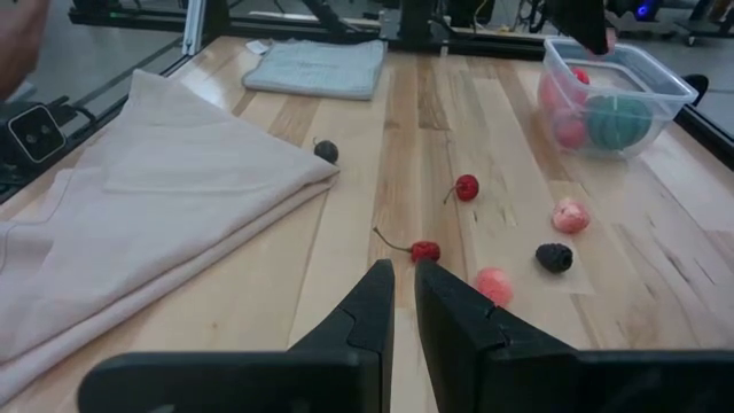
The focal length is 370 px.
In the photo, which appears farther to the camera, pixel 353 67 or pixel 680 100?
pixel 353 67

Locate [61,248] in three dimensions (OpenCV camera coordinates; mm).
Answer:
(-219, 28, 262)

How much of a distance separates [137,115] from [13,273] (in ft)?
0.784

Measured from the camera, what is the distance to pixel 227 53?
0.608 m

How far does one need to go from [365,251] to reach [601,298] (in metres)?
0.179

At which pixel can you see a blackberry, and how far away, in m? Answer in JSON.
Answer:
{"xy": [554, 257], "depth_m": 0.282}

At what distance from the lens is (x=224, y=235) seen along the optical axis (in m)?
0.284

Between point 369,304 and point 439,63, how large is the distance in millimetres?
618

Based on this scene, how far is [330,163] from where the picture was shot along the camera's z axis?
14.86 inches

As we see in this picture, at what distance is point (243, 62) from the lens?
0.578 meters

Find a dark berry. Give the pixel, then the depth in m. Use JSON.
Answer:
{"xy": [327, 149], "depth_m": 0.376}

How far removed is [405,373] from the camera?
0.222m

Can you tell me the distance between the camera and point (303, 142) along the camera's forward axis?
413mm

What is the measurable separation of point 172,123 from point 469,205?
1.104ft

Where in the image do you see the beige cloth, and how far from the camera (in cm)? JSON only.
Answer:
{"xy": [150, 218], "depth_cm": 30.0}

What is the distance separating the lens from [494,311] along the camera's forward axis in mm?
72

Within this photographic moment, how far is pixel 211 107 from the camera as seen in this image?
1.450 feet

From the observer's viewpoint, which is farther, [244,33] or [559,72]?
[244,33]

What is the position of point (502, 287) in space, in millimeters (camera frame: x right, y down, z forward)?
(89, 52, 247)

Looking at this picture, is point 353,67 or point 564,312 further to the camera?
point 353,67
